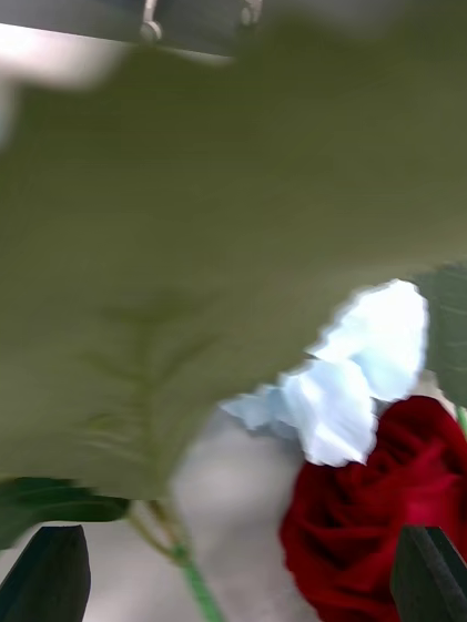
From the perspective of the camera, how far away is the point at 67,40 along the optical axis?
24.8 centimetres

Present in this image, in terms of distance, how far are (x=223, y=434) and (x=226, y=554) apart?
4.5 centimetres

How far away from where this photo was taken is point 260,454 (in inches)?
6.99

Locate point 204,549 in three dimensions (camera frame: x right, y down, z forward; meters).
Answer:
(-0.011, 0.088, 0.158)

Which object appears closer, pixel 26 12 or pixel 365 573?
pixel 365 573

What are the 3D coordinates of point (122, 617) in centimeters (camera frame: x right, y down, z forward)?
(-3.7, 10.3, 14.3)

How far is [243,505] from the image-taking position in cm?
16.8

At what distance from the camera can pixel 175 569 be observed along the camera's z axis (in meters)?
0.153

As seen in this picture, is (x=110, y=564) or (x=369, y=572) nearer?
(x=369, y=572)

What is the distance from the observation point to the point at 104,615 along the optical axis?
142 millimetres

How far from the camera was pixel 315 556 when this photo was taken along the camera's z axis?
0.138 metres

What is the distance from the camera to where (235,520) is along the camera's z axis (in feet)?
0.540

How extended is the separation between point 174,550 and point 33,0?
1624 millimetres

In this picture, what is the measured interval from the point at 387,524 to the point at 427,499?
14 mm

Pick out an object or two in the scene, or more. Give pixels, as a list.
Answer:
- rose [405,522]
- large green leaf [201,246]

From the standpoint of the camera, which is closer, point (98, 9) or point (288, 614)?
point (288, 614)

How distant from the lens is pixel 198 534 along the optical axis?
15.9 centimetres

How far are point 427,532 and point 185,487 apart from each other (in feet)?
0.300
